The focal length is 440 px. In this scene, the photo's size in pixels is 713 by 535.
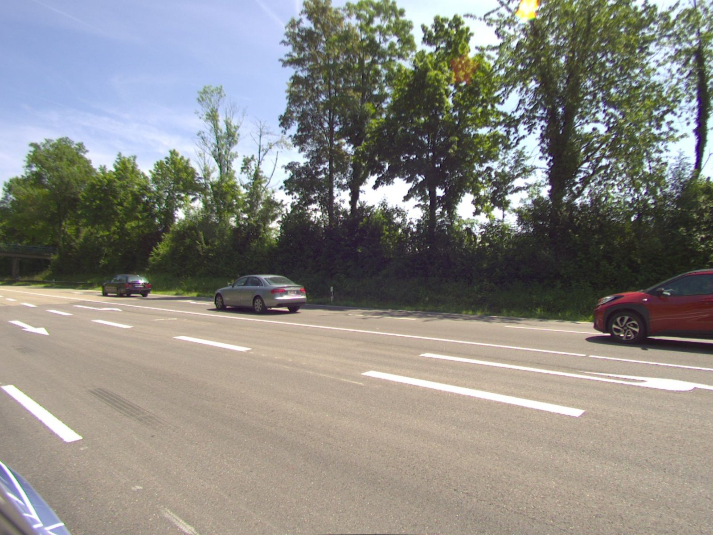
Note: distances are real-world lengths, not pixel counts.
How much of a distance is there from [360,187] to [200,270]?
18.4 meters

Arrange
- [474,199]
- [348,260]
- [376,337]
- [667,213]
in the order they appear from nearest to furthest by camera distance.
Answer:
[376,337], [667,213], [474,199], [348,260]

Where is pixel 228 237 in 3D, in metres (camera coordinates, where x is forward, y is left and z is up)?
(37.04, 10.51, 2.42)

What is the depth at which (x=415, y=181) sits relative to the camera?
25157 mm

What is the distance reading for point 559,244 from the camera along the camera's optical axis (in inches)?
765

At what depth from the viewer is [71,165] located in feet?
225

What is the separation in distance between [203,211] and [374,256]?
21.1 m

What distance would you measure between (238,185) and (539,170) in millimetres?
26511

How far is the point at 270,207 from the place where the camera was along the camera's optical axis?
33.5 m

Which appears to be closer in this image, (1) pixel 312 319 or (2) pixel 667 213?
(1) pixel 312 319

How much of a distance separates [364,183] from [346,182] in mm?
1270

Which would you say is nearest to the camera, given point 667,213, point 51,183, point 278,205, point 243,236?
point 667,213

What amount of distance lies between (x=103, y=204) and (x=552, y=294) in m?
50.5

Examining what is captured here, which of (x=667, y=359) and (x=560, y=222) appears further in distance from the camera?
(x=560, y=222)

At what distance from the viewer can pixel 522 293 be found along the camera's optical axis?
1984 centimetres

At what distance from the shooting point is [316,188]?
27874 millimetres

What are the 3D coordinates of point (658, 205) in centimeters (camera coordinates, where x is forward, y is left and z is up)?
(1747, -1217, 243)

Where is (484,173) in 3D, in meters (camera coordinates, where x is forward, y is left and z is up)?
(23.48, -6.85, 4.89)

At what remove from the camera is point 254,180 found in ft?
121

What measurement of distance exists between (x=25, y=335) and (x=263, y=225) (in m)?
25.8

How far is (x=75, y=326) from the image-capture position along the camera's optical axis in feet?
44.8

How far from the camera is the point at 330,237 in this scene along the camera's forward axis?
30.1 meters
